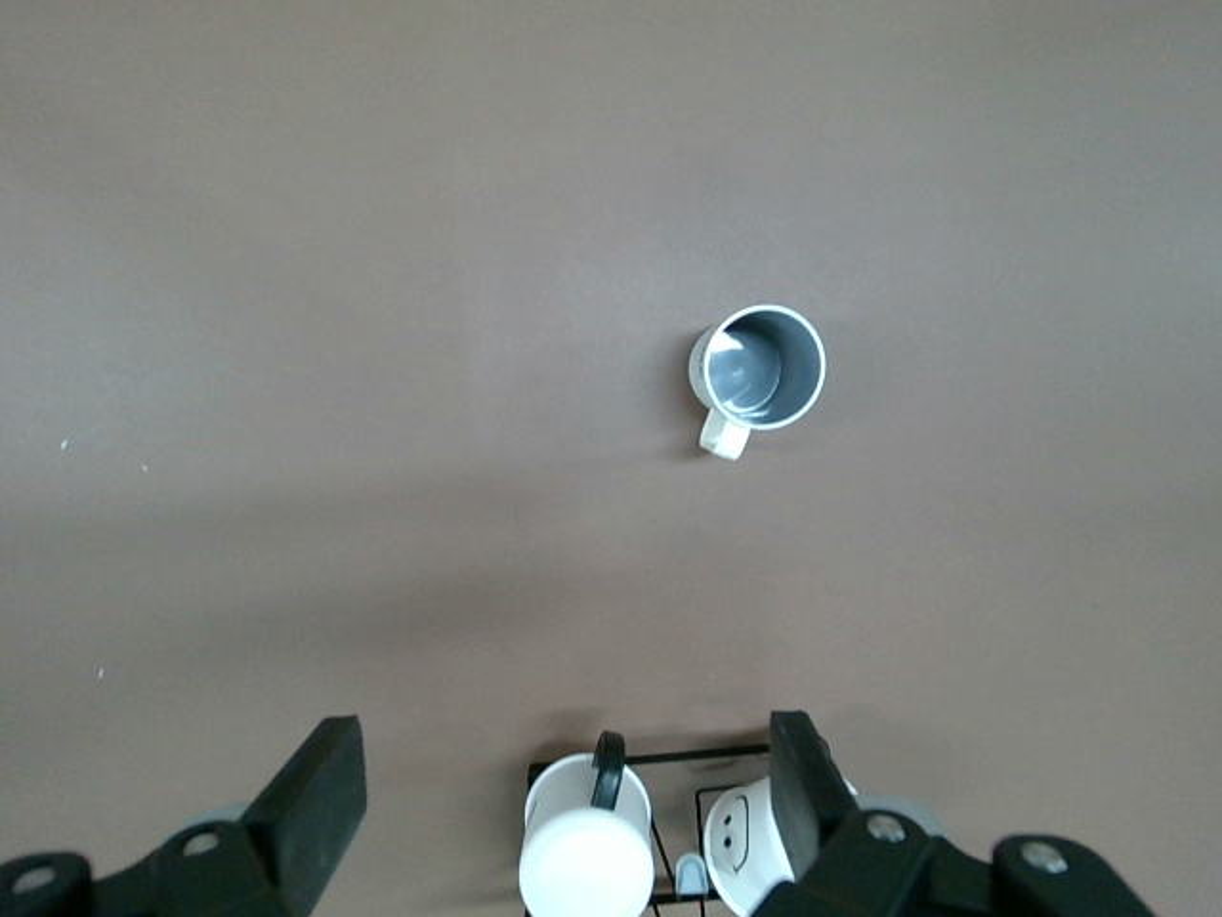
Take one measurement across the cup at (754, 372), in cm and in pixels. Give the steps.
Real size ≈ 9.5 cm
Opposite edges: (705, 404), (816, 333)
Size in pixels = √((816 − 705)² + (404 − 333)²) = 132 px
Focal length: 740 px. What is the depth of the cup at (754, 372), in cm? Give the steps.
Depth = focal length × real size / size in pixels = 740 × 9.5 / 132 = 53.3 cm
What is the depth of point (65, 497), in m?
0.576
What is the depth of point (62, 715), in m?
0.596
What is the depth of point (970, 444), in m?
0.607
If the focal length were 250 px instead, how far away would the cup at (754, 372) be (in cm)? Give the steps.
Depth = focal length × real size / size in pixels = 250 × 9.5 / 132 = 18.0 cm
